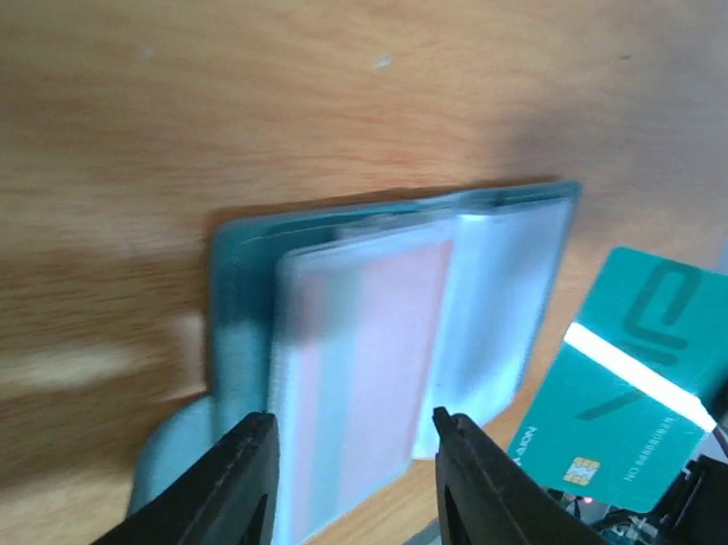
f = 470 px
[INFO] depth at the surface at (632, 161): 23.8 cm
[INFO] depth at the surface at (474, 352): 16.7 cm
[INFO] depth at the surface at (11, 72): 6.1 cm
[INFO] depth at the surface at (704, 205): 40.2 cm
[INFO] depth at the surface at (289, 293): 9.8 cm
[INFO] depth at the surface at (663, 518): 39.6 cm
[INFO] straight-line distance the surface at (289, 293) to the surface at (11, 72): 5.8 cm
